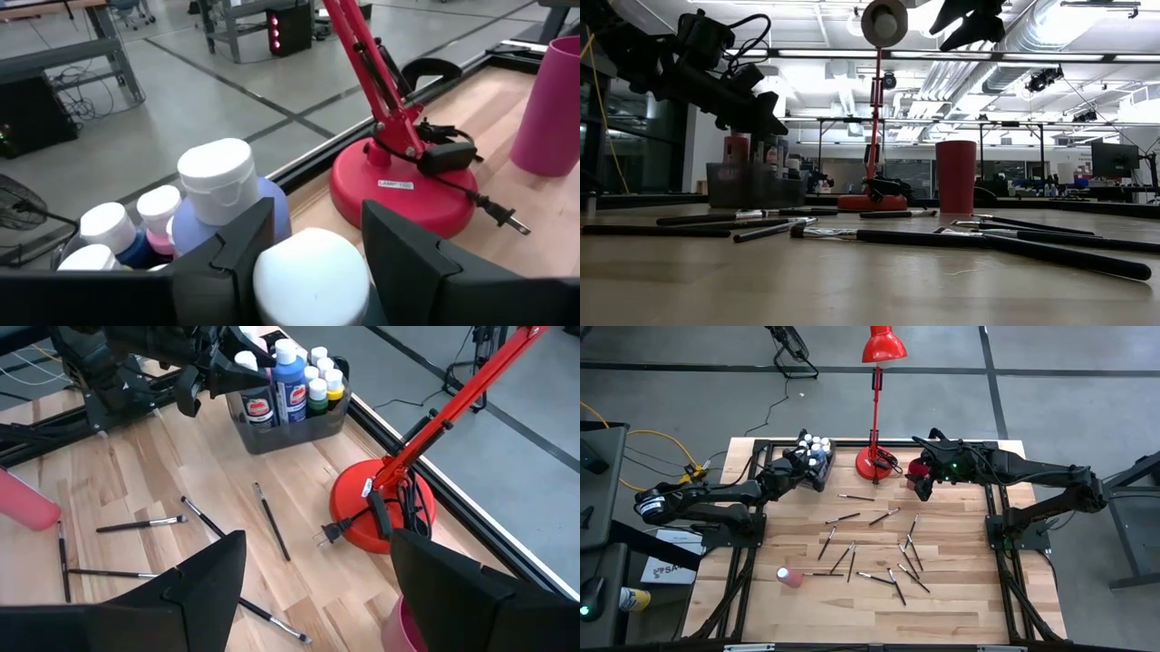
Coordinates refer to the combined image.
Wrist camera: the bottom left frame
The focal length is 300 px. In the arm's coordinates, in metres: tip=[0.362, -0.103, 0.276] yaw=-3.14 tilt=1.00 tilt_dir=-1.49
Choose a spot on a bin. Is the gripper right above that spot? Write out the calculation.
Bin: pixel (290, 432)
Where the gripper would land: (333, 650)
Error right in the picture ≈ -0.047 m
Error up in the picture ≈ 0.314 m
Picture right, in the arm's axes = (cos(yaw), sin(yaw)) = (cos(-3.14), sin(-3.14)) = (-1.000, -0.002)
Picture up, in the arm's axes = (-sin(yaw), cos(yaw)) = (0.002, -1.000)
Move = error right * picture right + error up * picture up = -0.047 * (-1.000, -0.002) + 0.314 * (0.002, -1.000) = (0.048, -0.314) m
New position = tip + move = (0.362, -0.103) + (0.048, -0.314) = (0.410, -0.417) m
Distance to move = sqrt(0.048^2 + (-0.314)^2) = 0.318 m
Lined up (within 0.02 m)? 0.318 >= 0.02, so no
